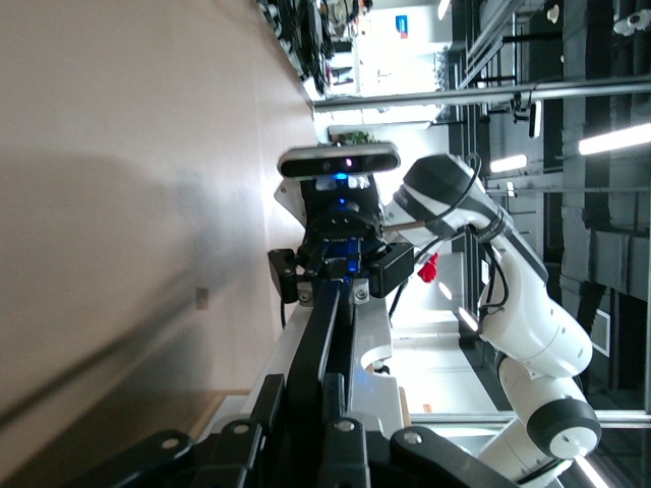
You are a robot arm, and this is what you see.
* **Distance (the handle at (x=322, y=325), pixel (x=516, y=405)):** 52.9 cm.
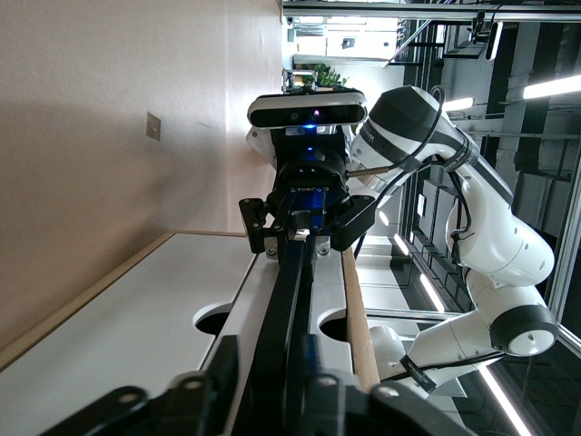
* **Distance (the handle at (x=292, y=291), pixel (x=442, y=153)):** 40.2 cm.
